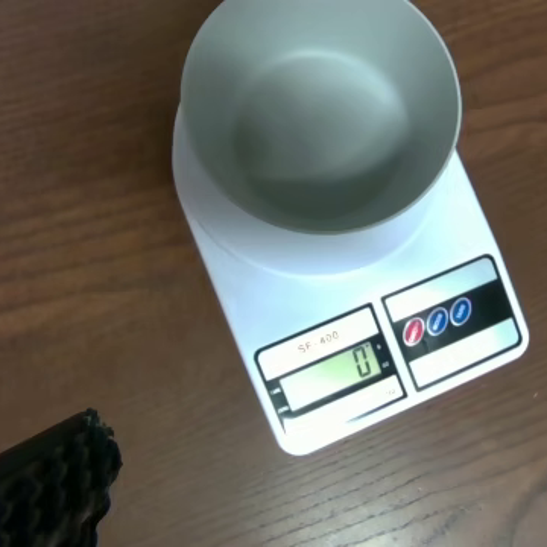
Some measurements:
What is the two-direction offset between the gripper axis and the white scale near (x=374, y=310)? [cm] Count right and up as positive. 1.9, -6.2
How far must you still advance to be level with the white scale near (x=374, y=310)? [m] 0.159
